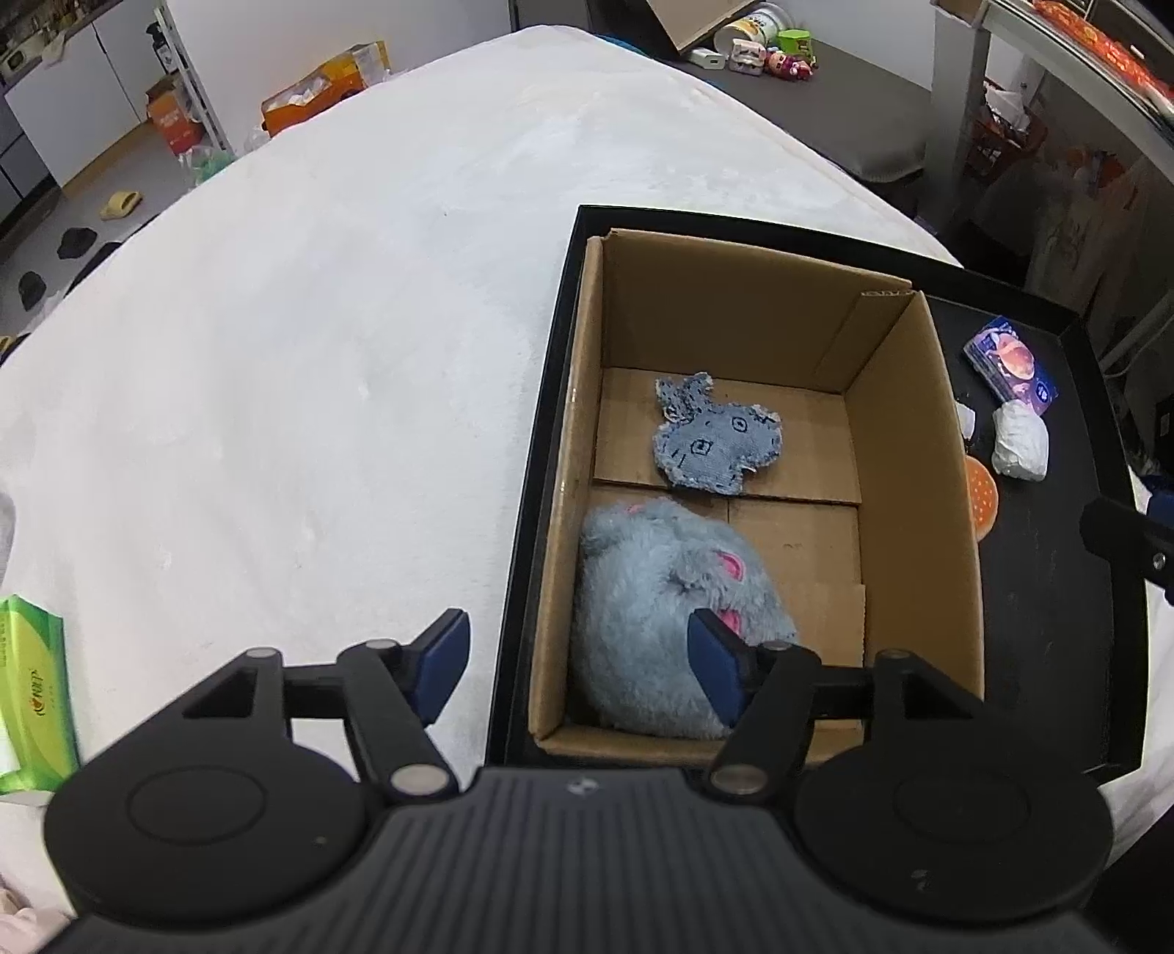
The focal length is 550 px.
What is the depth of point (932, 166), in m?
0.435
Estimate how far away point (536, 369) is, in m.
0.297
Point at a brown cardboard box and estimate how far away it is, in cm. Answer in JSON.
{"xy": [858, 521], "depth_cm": 24.6}
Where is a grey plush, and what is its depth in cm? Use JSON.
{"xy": [703, 445], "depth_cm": 23.7}
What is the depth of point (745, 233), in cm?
30.5
